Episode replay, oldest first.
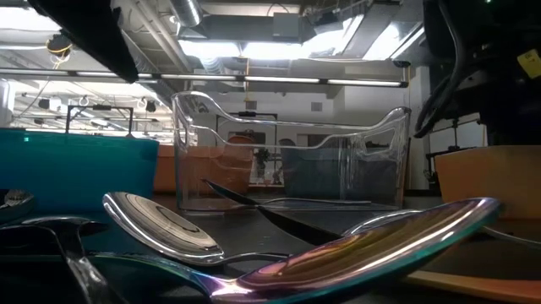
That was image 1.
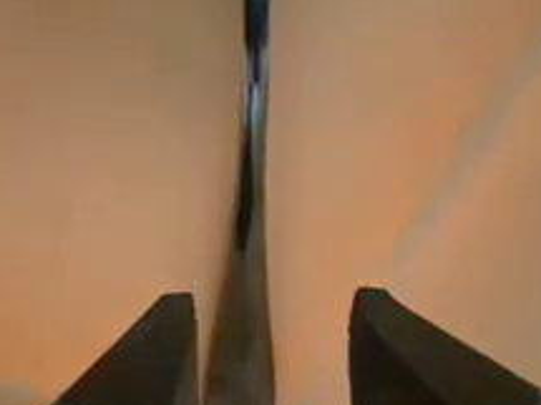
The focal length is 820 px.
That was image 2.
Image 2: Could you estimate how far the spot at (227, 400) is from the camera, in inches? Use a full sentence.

The spot at (227, 400) lies at roughly 6.9 inches from the camera.

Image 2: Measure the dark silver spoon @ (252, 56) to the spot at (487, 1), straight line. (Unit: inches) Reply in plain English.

Straight-line distance, the dark silver spoon @ (252, 56) to the spot at (487, 1): 1.5 inches.

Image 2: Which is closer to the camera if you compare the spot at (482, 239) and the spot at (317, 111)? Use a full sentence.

Of the spot at (482, 239) and the spot at (317, 111), the lower depth value goes to the spot at (317, 111).

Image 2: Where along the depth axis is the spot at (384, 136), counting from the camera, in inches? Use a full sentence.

The distance from the camera to the spot at (384, 136) comes out to 5.7 inches.

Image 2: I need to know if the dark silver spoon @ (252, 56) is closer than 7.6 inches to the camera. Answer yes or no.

yes

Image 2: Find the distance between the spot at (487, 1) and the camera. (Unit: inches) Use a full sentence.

The spot at (487, 1) lies at roughly 5.3 inches from the camera.

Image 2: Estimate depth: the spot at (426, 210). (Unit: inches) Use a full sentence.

The camera sees the spot at (426, 210) at a depth of 6.1 inches.

